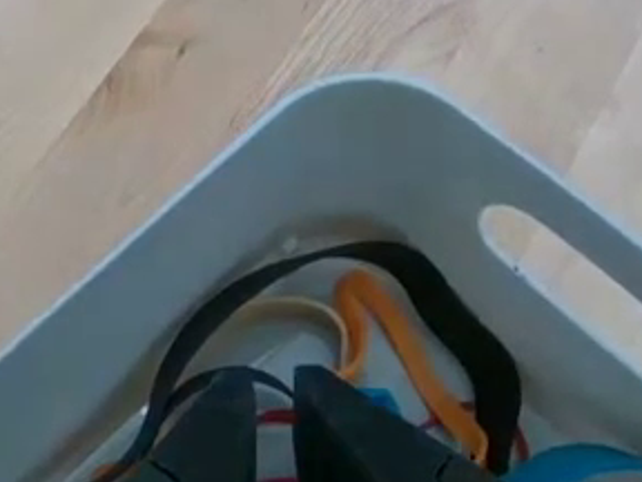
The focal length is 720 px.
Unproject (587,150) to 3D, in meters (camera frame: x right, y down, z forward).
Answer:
(0.078, -0.027, 0.233)

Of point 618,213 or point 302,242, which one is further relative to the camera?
point 618,213

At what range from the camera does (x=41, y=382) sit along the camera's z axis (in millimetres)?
135

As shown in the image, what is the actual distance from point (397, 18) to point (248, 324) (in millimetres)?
118

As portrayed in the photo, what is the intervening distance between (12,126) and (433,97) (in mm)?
145

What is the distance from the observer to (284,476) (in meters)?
0.189

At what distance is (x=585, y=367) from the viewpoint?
169 millimetres

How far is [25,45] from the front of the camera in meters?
0.233

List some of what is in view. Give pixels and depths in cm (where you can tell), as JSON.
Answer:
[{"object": "bin", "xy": [440, 166], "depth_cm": 15.5}, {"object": "rubber bands", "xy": [406, 335]}]

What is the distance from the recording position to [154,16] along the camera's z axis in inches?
9.48

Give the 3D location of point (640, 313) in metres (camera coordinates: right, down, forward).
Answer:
(0.087, 0.020, 0.215)

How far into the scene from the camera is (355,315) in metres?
0.198

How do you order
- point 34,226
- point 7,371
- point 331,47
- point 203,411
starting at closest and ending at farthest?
point 203,411 → point 7,371 → point 34,226 → point 331,47

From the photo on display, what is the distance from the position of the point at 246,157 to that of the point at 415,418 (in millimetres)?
95

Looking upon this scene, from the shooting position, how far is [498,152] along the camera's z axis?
142 mm

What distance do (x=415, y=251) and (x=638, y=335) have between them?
73mm

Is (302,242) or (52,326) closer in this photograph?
(52,326)

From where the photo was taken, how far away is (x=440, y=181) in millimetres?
159
